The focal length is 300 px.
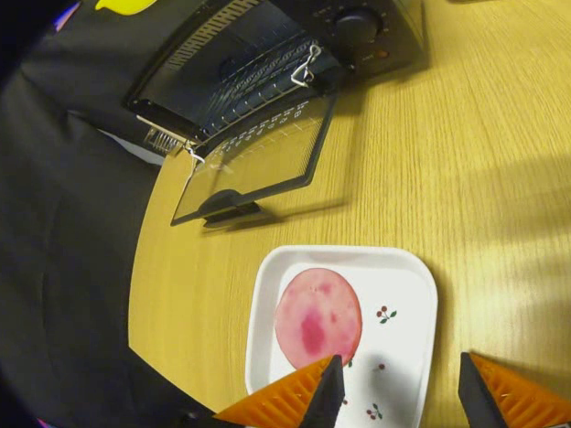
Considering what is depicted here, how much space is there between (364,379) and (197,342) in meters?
0.266

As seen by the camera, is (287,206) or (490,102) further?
(287,206)

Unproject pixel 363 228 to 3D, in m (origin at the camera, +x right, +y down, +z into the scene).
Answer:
(0.057, 0.012, 0.213)

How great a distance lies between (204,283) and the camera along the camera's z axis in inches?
14.73

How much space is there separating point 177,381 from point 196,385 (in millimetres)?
79

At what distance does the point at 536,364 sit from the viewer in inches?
3.74

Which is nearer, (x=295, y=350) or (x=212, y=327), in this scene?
(x=295, y=350)

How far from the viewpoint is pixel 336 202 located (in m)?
0.244

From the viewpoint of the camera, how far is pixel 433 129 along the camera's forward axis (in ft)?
0.650

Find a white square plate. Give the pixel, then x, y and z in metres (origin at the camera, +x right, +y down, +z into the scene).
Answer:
(411, 335), at (0.070, 0.083, 0.152)

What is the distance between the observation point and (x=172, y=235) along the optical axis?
1.739 ft

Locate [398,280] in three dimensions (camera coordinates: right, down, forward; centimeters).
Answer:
(6.8, 4.7, 17.1)

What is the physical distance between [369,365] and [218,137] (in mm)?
327

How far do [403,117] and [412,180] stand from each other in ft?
0.232

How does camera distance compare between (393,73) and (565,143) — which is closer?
(565,143)

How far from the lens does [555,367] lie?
0.282 feet

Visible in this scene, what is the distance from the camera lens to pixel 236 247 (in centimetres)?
33.5

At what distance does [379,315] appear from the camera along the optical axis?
6.80 inches
